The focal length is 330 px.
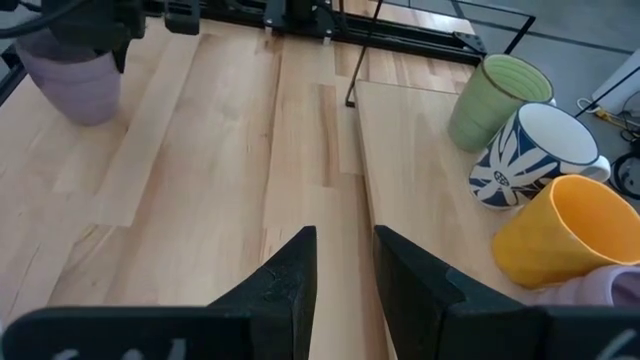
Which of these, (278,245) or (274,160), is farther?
(274,160)

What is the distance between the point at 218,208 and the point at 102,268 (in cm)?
12.5

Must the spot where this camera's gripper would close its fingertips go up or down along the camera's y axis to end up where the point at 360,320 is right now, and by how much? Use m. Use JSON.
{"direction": "down", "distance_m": 0.123}

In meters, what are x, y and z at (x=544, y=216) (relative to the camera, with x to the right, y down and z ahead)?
(0.201, 0.030, 0.287)

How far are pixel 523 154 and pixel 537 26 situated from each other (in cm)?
321.5

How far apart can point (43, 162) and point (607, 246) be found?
0.584 m

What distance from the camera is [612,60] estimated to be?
2.643 meters

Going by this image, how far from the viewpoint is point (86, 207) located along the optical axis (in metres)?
0.345

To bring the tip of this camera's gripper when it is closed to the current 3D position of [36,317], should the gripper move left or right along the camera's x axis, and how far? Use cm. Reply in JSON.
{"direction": "left", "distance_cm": 4.1}

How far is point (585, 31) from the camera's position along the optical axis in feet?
9.420

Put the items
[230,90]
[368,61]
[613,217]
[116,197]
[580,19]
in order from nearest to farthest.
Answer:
1. [613,217]
2. [116,197]
3. [230,90]
4. [368,61]
5. [580,19]

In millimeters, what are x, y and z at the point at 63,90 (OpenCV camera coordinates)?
(-264, -96, 336)

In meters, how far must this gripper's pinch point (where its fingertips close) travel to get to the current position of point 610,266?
0.261

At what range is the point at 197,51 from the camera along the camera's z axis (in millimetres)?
523

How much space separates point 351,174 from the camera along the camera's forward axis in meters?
0.438

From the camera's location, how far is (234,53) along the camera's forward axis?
0.537 metres

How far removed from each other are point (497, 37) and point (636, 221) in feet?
9.102

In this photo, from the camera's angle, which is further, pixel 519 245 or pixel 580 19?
pixel 580 19

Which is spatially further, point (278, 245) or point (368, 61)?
point (368, 61)

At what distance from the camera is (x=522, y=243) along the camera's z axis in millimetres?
314

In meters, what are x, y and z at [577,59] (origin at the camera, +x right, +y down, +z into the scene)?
(2.051, -0.970, 2.545)

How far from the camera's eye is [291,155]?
1.438 ft

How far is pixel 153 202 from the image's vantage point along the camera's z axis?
36.3 centimetres

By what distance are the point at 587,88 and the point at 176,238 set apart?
2962 millimetres

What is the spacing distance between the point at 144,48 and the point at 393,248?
0.555 m

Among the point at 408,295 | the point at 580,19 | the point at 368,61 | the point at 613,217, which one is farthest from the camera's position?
the point at 580,19

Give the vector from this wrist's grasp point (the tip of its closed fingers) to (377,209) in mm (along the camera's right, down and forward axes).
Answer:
(56, 11, 252)
